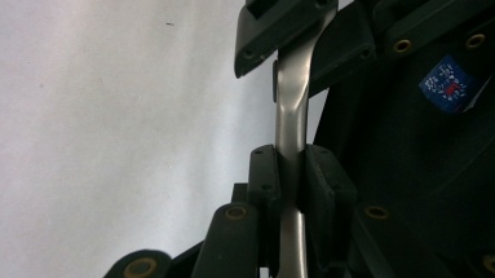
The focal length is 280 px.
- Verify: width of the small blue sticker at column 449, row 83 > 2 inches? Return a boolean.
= False
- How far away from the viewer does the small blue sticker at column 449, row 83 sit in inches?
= 8.2
